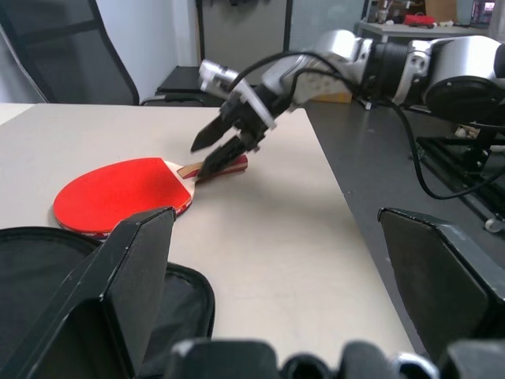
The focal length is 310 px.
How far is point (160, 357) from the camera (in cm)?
22.2
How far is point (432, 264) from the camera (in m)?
0.07
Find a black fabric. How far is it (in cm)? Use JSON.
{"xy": [37, 256], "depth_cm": 30.3}
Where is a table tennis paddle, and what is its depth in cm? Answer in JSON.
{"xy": [104, 197], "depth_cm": 38.4}
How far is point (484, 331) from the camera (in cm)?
6.1
